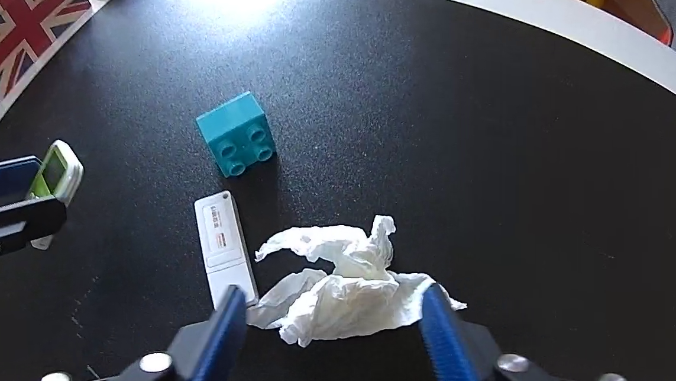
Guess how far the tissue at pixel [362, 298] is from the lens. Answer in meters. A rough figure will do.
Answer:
about 0.13 meters
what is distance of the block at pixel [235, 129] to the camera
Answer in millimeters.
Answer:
about 162 millimeters
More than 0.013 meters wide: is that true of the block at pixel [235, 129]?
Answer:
yep
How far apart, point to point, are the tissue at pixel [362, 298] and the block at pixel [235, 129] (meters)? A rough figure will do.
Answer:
about 0.09 meters
